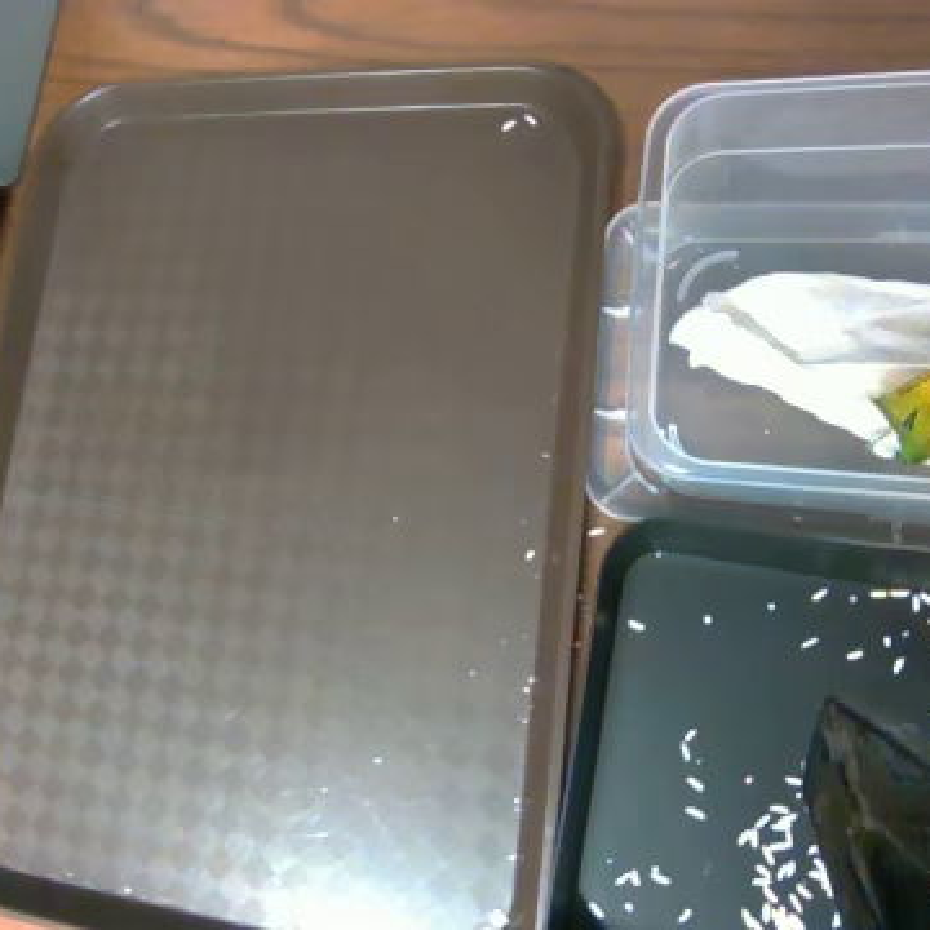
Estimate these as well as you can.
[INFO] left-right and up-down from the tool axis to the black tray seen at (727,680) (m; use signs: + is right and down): (+0.134, +0.144)
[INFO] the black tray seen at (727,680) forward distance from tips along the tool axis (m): 0.193
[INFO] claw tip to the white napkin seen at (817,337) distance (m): 0.295
